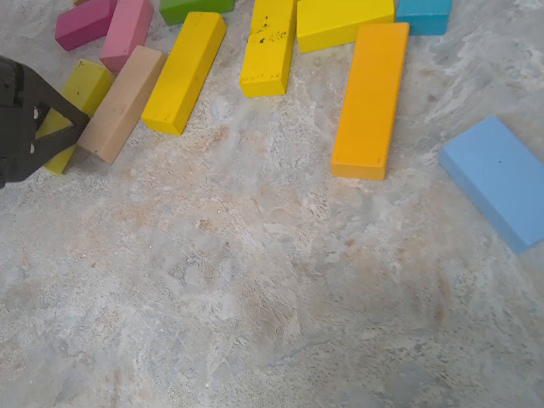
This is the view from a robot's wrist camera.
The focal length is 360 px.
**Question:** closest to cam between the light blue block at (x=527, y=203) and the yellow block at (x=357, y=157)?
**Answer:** The light blue block

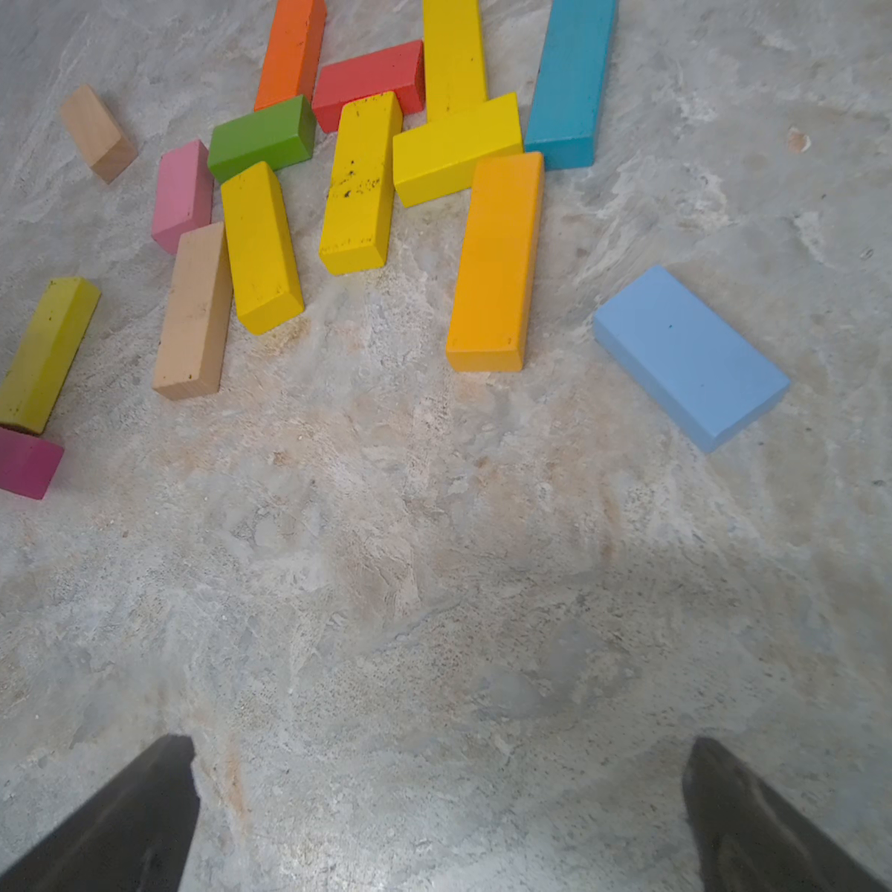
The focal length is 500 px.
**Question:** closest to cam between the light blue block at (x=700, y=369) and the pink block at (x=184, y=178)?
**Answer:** The light blue block

